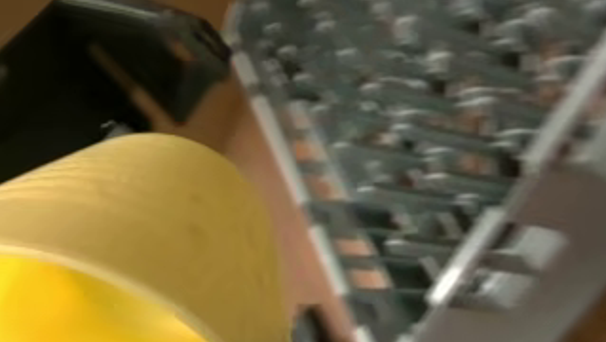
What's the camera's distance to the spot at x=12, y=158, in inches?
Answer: Depth: 8.6 in.
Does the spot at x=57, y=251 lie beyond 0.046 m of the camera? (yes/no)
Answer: yes
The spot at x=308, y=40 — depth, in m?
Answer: Close to 0.601 m.
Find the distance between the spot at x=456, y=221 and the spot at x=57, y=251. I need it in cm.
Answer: Just about 38.9 cm.
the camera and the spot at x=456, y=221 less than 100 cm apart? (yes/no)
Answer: yes
